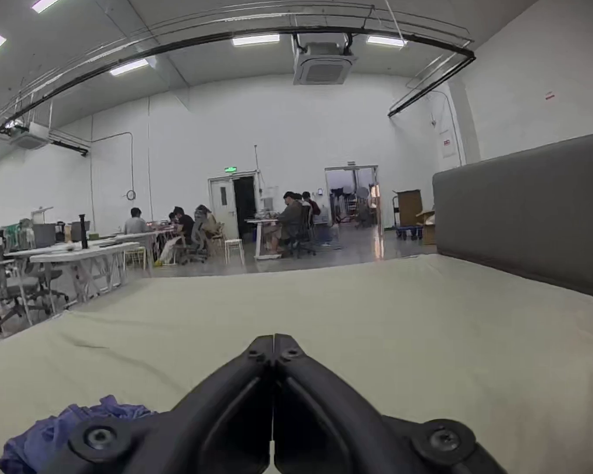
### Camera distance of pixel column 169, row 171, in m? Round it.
About 6.75 m from the camera.

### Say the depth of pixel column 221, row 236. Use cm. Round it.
Roughly 616 cm.

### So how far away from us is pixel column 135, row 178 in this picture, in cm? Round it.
About 662 cm from the camera.

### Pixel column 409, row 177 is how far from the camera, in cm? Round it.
Roughly 741 cm from the viewpoint.

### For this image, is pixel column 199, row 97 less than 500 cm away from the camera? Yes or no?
No

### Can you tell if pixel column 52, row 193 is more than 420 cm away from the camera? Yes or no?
Yes

